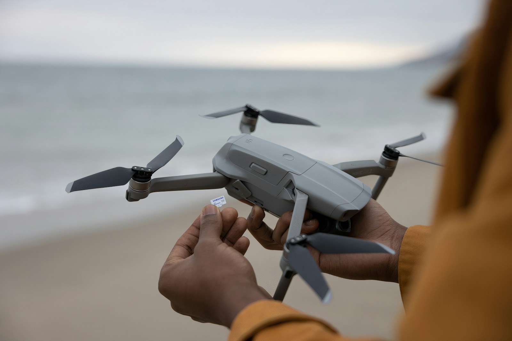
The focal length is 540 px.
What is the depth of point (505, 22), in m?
0.347
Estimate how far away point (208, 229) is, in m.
0.654
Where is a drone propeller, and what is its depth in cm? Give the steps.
Pixel: (126, 173)
Opposite edges: (68, 192), (183, 144)
Apparent size = √((183 − 68)² + (192 − 144)²) = 125 px
Physical size ≈ 16.3 cm
Distance from the camera = focal length × physical size / apparent size = 540 × 16.3 / 125 = 70.4 cm
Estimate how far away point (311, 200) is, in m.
0.696
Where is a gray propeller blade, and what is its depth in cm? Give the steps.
Pixel: (345, 244)
Opposite edges: (306, 240), (394, 251)
Apparent size = √((394 − 306)² + (251 − 240)²) = 89 px
Physical size ≈ 9.6 cm
Distance from the camera = focal length × physical size / apparent size = 540 × 9.6 / 89 = 58.2 cm
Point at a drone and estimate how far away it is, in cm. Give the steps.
Pixel: (276, 191)
Opposite edges: (74, 181), (435, 163)
Apparent size = √((435 − 74)² + (181 − 163)²) = 361 px
Physical size ≈ 48.3 cm
Distance from the camera = focal length × physical size / apparent size = 540 × 48.3 / 361 = 72.2 cm
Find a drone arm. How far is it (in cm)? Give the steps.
Pixel: (292, 234)
Opposite edges: (279, 299), (302, 192)
Apparent size = √((302 − 279)² + (299 − 192)²) = 109 px
Physical size ≈ 13.3 cm
Distance from the camera = focal length × physical size / apparent size = 540 × 13.3 / 109 = 65.9 cm
